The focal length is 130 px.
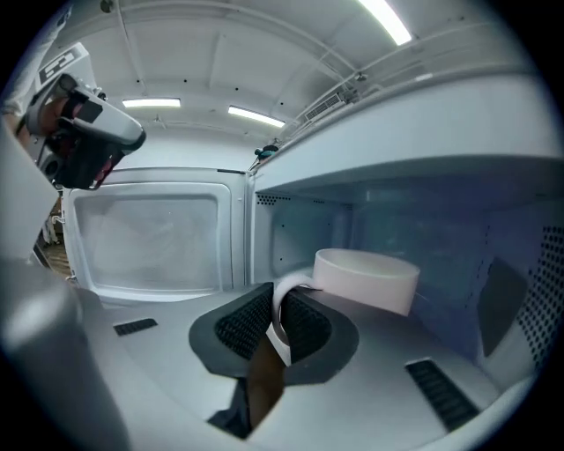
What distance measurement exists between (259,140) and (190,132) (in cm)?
203.7

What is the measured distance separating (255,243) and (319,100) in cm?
296.1

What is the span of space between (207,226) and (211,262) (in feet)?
0.189

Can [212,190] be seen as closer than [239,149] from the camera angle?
Yes

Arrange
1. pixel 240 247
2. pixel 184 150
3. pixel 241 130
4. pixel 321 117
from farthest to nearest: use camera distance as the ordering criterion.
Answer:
pixel 241 130
pixel 184 150
pixel 321 117
pixel 240 247

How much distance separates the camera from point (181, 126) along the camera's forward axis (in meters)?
2.594

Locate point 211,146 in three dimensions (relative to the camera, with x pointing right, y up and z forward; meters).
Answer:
(-1.904, 2.108, 3.166)

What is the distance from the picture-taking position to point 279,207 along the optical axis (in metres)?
0.216

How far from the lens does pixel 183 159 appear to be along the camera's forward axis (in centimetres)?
286.1

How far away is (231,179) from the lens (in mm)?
181

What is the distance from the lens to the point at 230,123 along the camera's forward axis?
9.884 ft

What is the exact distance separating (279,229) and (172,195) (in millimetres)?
174

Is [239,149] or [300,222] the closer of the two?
[300,222]

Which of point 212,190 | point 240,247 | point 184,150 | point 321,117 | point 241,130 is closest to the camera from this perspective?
point 212,190

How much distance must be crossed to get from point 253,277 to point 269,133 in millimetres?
4395

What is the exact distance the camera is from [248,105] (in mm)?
2475

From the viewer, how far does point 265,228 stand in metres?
0.208

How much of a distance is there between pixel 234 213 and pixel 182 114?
4184mm

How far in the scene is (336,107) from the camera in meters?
1.873

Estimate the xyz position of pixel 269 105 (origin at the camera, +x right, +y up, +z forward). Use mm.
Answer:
(-268, 2757, 2526)

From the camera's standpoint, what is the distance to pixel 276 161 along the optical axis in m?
0.132

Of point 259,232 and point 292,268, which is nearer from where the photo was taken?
point 259,232

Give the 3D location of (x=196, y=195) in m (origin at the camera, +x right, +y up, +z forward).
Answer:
(-0.118, 0.038, 0.169)
